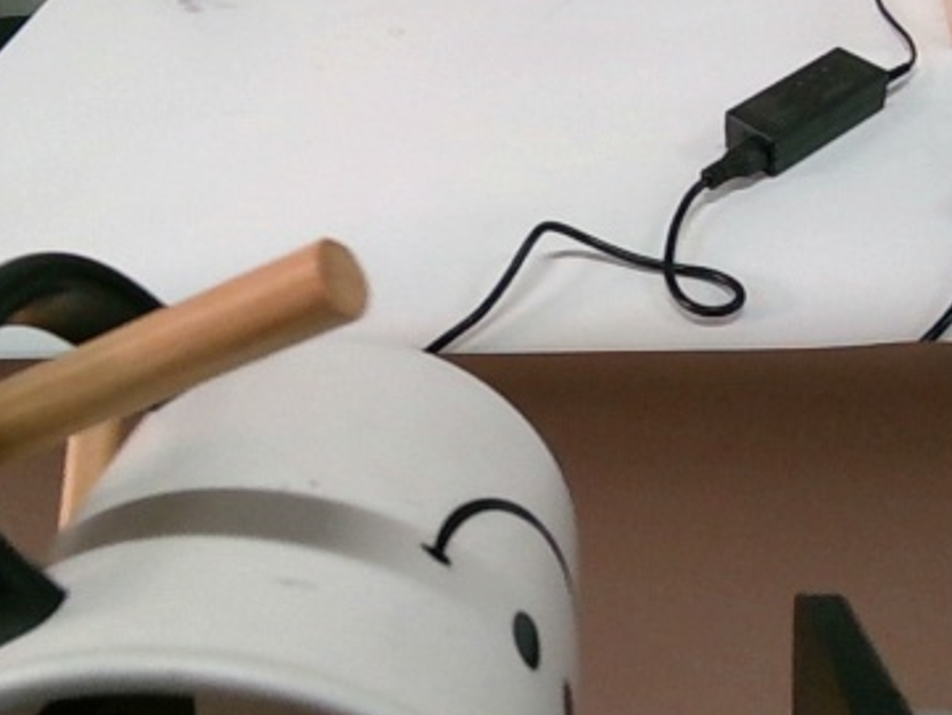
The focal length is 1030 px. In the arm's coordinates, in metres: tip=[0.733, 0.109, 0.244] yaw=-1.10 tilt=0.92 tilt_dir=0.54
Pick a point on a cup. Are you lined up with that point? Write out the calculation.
Cup: at (280, 605)
Going straight down, the gripper lands at: (498, 622)
Error right in the picture ≈ -0.019 m
Error up in the picture ≈ -0.018 m
Picture right, in the arm's axes = (cos(yaw), sin(yaw)) = (cos(-1.10), sin(-1.10)) = (0.454, -0.891)
Picture up, in the arm's axes = (-sin(yaw), cos(yaw)) = (0.891, 0.454)
Move = error right * picture right + error up * picture up = -0.019 * (0.454, -0.891) + (-0.018) * (0.891, 0.454) = (-0.025, 0.009) m
Target = tip + move = (0.733, 0.109) + (-0.025, 0.009) = (0.708, 0.118) m
Distance to move = sqrt((-0.025)^2 + 0.009^2) = 0.027 m
Lined up (within 0.02 m)? 0.027 >= 0.02, so no
